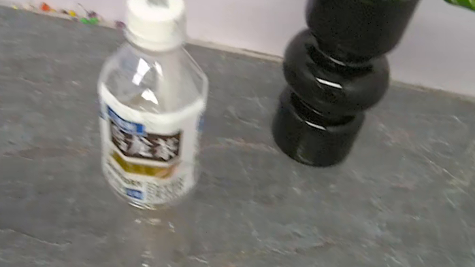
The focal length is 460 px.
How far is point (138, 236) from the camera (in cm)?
40.0
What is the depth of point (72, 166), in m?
0.437
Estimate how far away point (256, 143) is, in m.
0.496
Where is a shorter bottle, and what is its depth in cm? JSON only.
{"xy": [150, 81], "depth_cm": 24.2}
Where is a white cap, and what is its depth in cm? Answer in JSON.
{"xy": [154, 7], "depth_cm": 22.9}
